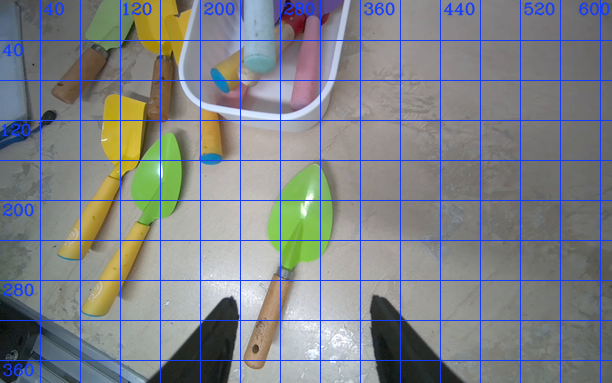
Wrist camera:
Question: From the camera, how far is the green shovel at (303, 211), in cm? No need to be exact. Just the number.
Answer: 25

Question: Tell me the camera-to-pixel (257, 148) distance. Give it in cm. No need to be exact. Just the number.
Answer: 28

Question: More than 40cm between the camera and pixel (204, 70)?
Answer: No.

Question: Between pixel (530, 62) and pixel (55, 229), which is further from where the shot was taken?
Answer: pixel (55, 229)

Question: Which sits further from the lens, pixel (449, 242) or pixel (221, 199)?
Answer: pixel (221, 199)

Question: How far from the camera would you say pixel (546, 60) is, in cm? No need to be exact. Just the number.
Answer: 24

